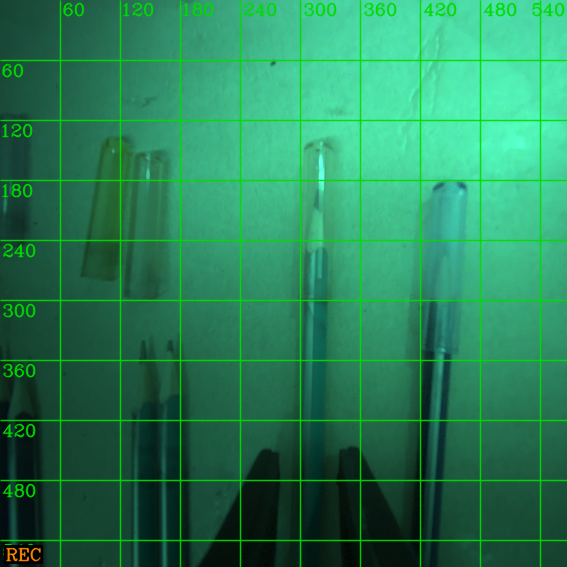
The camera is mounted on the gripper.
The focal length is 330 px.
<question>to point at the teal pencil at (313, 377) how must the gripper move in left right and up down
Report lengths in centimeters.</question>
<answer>Right 0.1 cm; up 1.9 cm</answer>
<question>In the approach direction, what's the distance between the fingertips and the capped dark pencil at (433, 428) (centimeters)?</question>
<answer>0.6 cm</answer>
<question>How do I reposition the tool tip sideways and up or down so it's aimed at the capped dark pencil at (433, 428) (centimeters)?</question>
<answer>Right 3.6 cm; up 1.1 cm</answer>
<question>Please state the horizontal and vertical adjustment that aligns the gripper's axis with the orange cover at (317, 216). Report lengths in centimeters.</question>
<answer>Right 0.2 cm; up 5.9 cm</answer>
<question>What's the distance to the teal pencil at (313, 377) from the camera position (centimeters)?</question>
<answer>10.2 cm</answer>
